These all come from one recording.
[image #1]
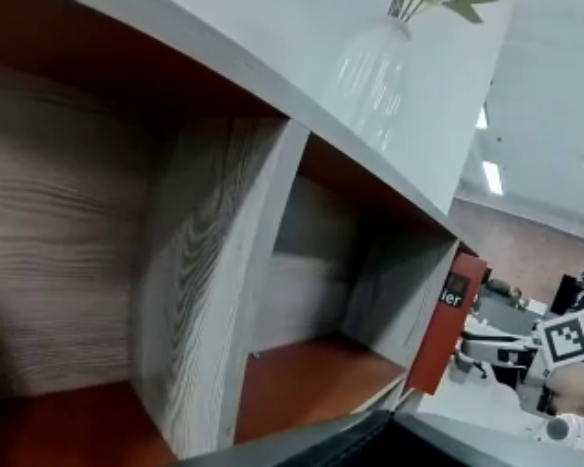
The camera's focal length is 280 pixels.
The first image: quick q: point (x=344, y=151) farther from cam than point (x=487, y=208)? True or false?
False.
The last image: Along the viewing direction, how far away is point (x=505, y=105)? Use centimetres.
211.9
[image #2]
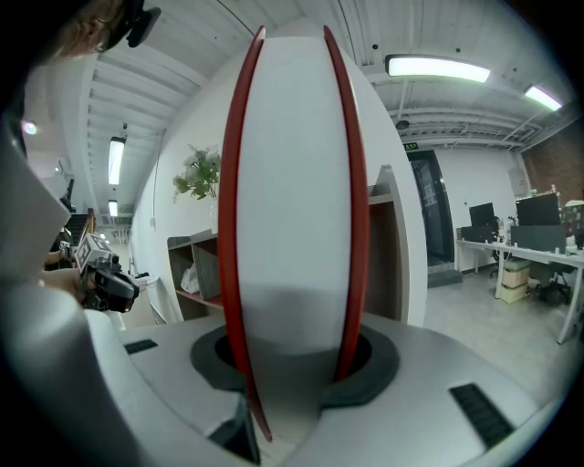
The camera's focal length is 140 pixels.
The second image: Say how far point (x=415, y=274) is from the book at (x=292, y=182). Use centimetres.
36.2
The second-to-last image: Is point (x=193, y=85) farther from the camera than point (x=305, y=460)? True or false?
True.
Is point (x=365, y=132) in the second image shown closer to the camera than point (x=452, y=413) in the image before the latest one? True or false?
True.
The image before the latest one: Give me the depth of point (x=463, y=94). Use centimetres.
51.5
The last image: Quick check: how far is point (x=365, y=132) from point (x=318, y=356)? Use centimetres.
44.6
